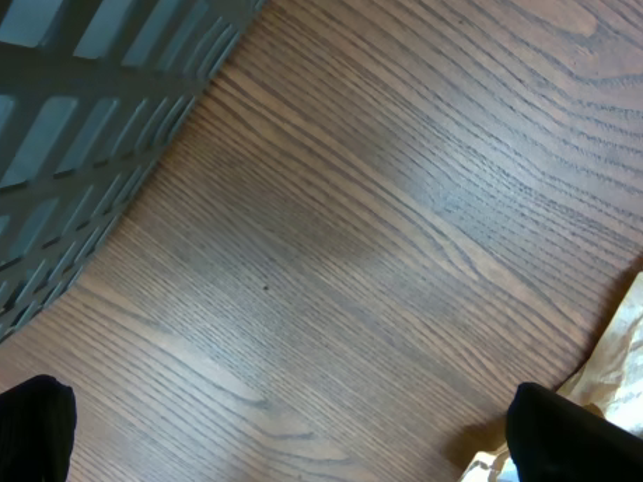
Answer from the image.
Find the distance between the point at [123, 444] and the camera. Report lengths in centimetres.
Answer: 32.1 centimetres
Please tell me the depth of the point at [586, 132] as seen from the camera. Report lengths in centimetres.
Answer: 25.1 centimetres
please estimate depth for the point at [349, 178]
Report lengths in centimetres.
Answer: 26.5 centimetres
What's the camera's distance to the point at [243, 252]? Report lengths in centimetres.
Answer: 27.9 centimetres
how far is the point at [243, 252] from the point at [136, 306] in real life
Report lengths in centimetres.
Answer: 8.4 centimetres
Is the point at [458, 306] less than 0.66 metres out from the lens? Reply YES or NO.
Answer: YES
